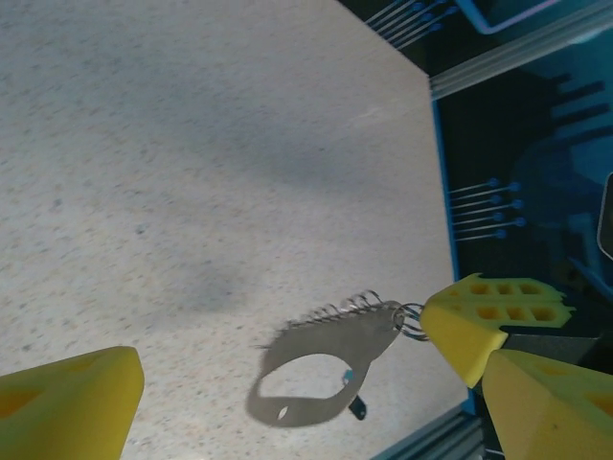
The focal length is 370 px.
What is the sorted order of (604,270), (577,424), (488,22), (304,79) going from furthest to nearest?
(488,22), (604,270), (304,79), (577,424)

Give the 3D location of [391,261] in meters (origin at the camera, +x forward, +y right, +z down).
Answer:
(0.605, 0.137, 0.051)

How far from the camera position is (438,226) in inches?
29.77

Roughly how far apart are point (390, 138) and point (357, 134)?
0.10m

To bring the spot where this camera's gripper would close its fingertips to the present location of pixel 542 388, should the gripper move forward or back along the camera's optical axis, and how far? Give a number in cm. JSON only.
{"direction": "back", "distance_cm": 2.2}

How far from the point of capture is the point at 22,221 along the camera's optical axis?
261mm

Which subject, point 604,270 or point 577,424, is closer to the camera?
point 577,424

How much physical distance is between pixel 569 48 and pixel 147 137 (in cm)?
78.5

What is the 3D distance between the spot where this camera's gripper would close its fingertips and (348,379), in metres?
0.42

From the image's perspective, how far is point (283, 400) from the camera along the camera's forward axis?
40.0 cm

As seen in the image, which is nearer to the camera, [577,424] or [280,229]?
[577,424]

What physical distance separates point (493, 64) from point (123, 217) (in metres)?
0.80

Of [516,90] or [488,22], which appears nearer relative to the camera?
[488,22]

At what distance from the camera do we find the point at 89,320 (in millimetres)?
281

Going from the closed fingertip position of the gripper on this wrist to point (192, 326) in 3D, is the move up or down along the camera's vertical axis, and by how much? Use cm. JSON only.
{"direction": "down", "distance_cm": 5.4}

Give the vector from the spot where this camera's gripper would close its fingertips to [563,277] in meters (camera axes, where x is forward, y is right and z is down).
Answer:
(0.108, 0.139, -0.008)

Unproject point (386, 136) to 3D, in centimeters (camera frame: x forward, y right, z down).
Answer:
(66.3, 14.3, -16.5)

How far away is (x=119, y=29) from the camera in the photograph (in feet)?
1.10

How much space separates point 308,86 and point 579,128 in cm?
52.5

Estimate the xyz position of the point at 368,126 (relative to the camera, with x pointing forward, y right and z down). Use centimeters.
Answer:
(62.3, 10.3, -17.1)

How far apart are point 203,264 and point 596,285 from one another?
0.986 ft

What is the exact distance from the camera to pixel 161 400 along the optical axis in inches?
12.19

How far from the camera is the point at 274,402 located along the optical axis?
1.285 feet

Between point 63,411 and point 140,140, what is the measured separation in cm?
30.9

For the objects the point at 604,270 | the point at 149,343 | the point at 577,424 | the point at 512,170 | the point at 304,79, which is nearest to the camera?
the point at 577,424

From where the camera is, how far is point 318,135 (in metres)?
0.52

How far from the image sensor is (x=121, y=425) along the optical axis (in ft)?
0.28
